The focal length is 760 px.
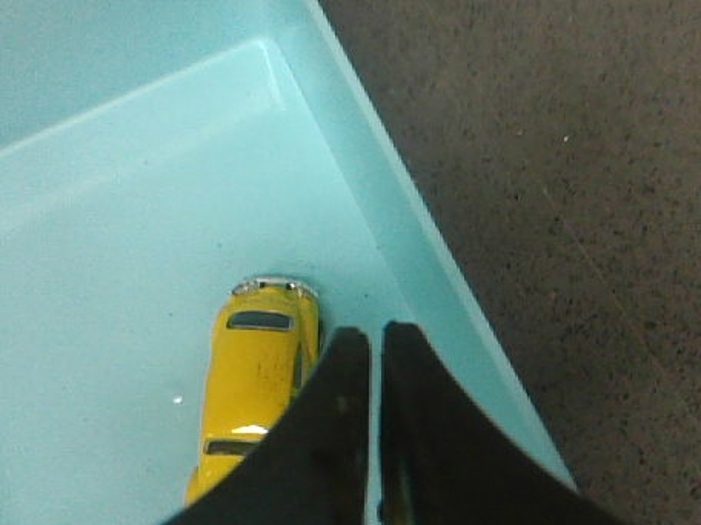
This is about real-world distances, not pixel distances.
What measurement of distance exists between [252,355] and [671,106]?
233mm

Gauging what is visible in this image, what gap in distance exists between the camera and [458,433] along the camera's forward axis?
84 millimetres

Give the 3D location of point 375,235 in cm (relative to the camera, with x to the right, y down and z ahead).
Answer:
(1.2, -1.2, 34.4)

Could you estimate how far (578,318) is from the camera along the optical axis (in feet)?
1.106

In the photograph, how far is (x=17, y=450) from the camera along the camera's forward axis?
0.336 m

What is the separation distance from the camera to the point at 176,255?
0.354m

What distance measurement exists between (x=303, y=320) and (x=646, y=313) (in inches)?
5.94

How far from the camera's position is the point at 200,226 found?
14.07 inches

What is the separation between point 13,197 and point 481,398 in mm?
240

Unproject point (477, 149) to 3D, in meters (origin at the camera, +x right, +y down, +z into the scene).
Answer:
(0.062, -0.055, 0.364)

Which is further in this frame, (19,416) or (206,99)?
(206,99)

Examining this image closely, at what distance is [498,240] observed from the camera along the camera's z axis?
13.80 inches

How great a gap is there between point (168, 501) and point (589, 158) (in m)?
0.243

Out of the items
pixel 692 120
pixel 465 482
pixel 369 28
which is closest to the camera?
pixel 465 482

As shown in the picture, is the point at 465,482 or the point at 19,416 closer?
the point at 465,482

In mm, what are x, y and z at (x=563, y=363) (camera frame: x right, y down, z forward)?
(92, 43, 332)

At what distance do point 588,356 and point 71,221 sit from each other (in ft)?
0.801

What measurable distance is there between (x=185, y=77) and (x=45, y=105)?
0.225 ft

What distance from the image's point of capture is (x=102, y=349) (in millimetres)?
345

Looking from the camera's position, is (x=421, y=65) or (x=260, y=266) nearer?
(x=260, y=266)

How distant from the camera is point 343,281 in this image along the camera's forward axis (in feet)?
1.134

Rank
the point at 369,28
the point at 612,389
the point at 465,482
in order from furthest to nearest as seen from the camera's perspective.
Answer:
the point at 369,28 > the point at 612,389 > the point at 465,482

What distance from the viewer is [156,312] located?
34.8cm
